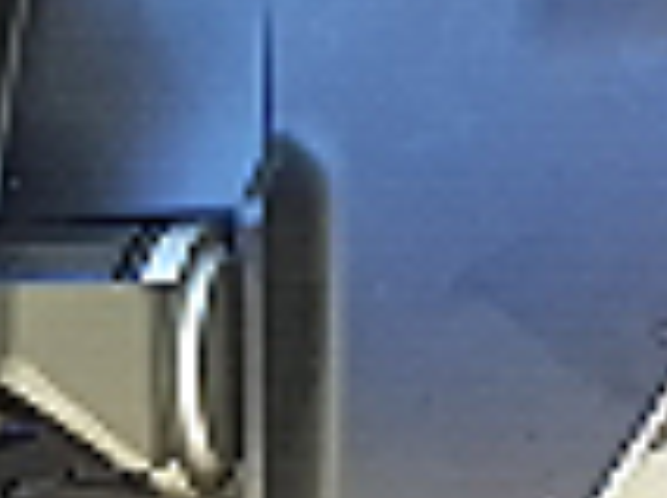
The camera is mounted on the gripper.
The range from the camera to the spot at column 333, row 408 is 38.3 centimeters.
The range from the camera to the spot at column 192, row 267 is 35.7 centimeters.
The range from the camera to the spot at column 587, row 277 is 38.9 centimeters.
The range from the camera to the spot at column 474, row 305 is 39.4 centimeters.
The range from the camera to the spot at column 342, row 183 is 41.5 centimeters.
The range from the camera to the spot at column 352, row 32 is 43.5 centimeters.
